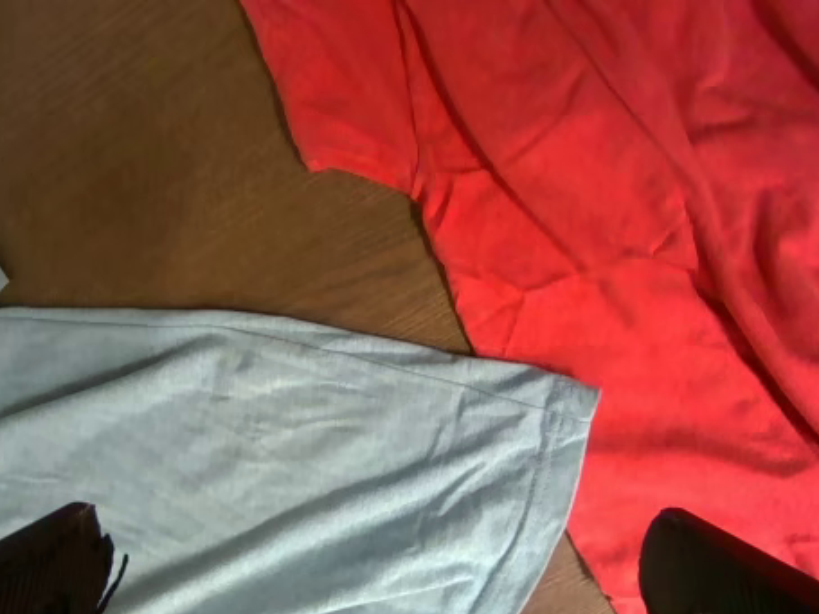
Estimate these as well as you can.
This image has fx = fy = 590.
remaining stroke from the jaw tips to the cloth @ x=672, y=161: 22.1 centimetres
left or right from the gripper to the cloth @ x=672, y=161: right
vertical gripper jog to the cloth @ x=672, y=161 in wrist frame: 2.5 centimetres up
